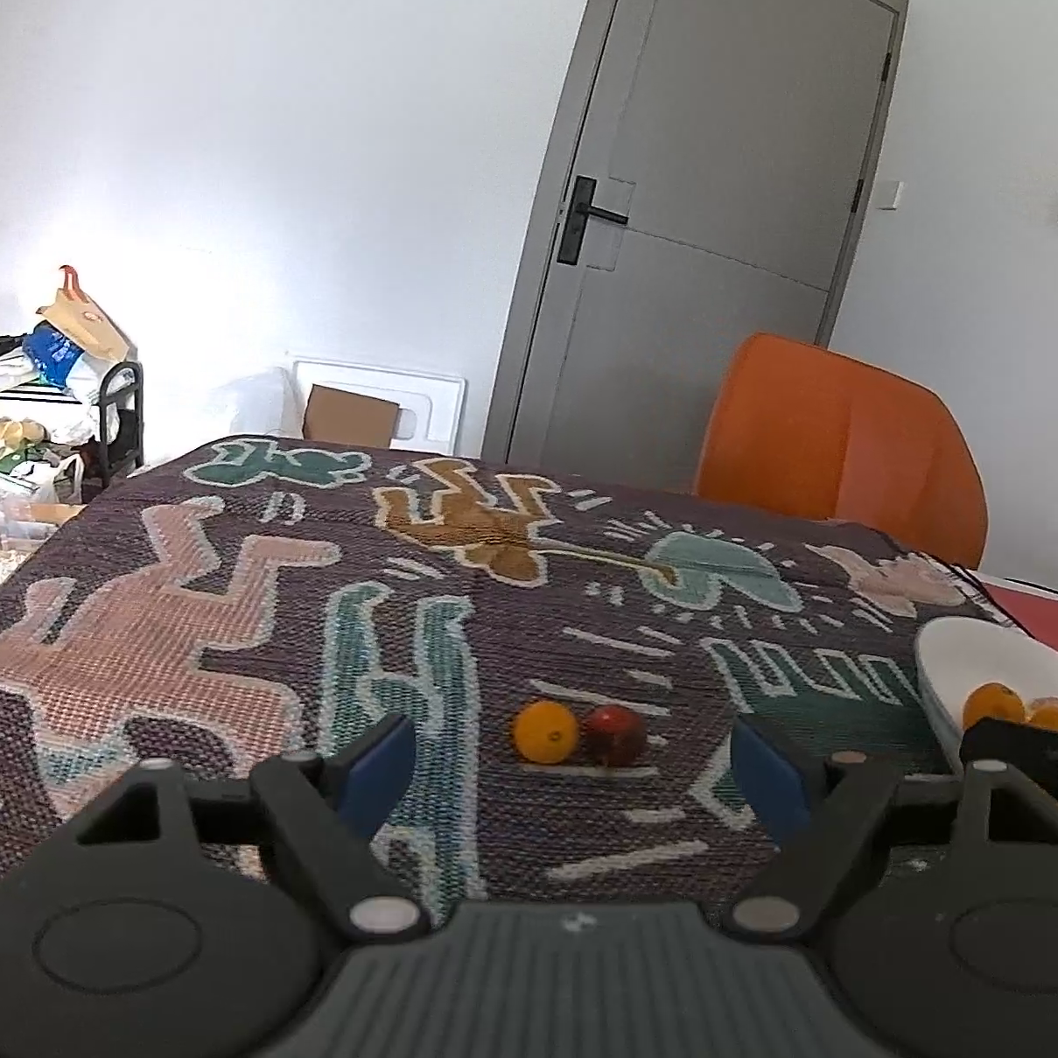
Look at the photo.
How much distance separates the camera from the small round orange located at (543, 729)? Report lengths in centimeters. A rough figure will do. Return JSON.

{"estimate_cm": 23}

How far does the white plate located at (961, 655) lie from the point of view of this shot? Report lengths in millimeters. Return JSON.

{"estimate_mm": 349}

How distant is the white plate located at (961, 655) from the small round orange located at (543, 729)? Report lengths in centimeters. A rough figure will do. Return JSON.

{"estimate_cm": 27}

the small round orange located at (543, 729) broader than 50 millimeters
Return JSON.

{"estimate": false}

